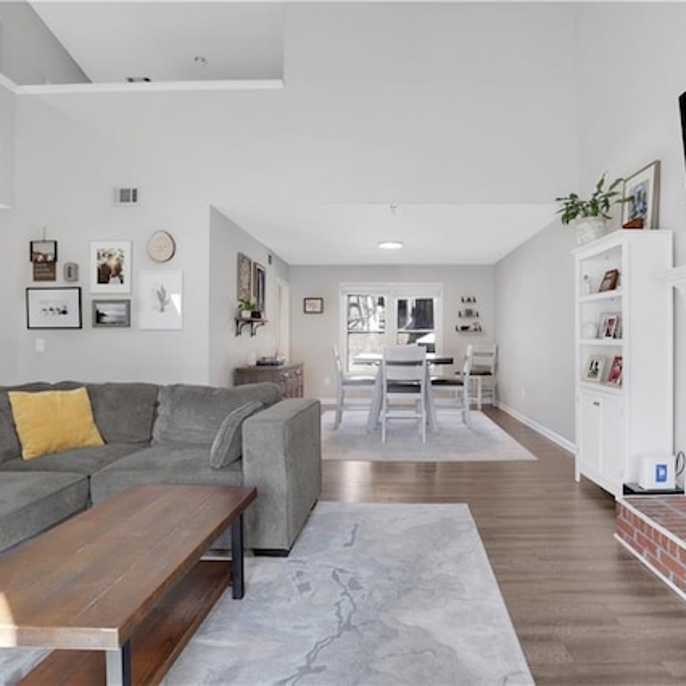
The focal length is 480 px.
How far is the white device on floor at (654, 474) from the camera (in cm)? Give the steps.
Edge pixels: (637, 472), (675, 472)
True size: about 21.1 cm
Size in the image = 675 - 637 = 38 px
Depth = focal length * true size / size in the image = 480 * 21.1 / 38 = 266.5 cm
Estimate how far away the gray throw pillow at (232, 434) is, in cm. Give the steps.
Edge pixels: (249, 401), (219, 469)
True size: about 38.0 cm
Size in the image = sqrt((249 - 219)^2 + (469 - 401)^2) = 74 px
Depth = focal length * true size / size in the image = 480 * 38.0 / 74 = 246.5 cm
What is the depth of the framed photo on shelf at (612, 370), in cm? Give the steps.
Edge pixels: (619, 354), (612, 385)
True size: about 21.8 cm
Size in the image = sqrt((619 - 612)^2 + (385 - 354)^2) = 32 px
Depth = focal length * true size / size in the image = 480 * 21.8 / 32 = 327.0 cm
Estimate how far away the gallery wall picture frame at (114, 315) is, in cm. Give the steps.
Edge pixels: (92, 313), (130, 313)
True size: about 34.9 cm
Size in the image = 130 - 92 = 38 px
Depth = focal length * true size / size in the image = 480 * 34.9 / 38 = 440.8 cm
